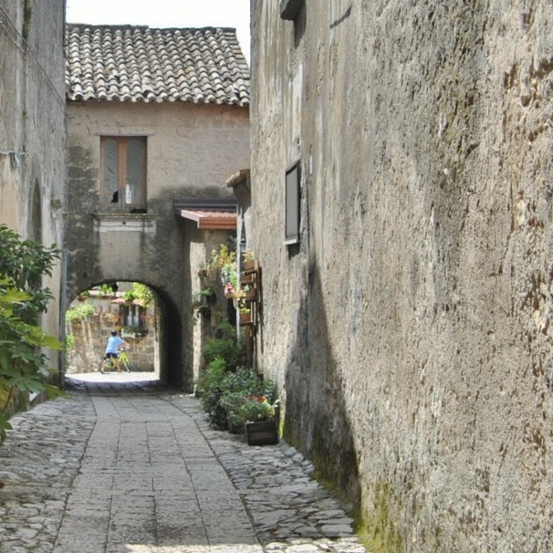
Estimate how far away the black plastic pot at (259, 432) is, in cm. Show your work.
Endpoints: (245, 432), (277, 432)
Real size ≈ 29.6 cm
Size in pixels = 277 - 245 = 32 px
Focal length ≈ 1200 px
Depth = focal length · real size / size in pixels = 1200 · 29.6 / 32 = 1110.0 cm
